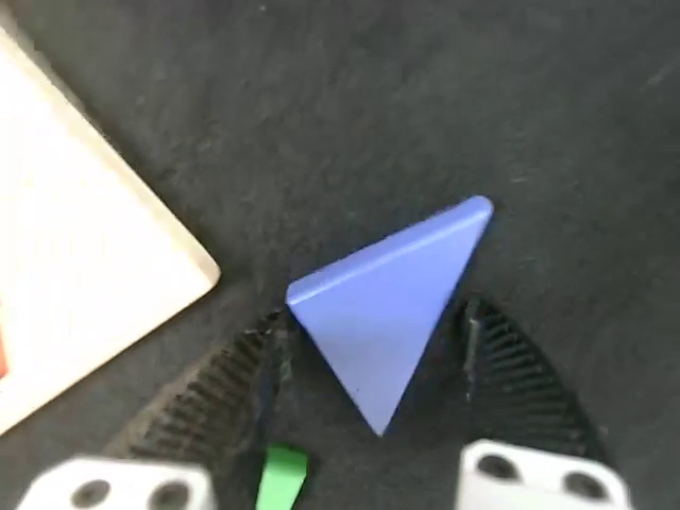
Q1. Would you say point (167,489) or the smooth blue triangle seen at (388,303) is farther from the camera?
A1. The smooth blue triangle seen at (388,303)

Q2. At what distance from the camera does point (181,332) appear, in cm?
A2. 11.9 cm

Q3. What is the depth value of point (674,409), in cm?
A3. 13.2 cm

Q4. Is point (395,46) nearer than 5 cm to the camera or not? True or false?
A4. False

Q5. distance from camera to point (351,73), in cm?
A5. 9.3 cm

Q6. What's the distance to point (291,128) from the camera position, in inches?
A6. 3.8 in

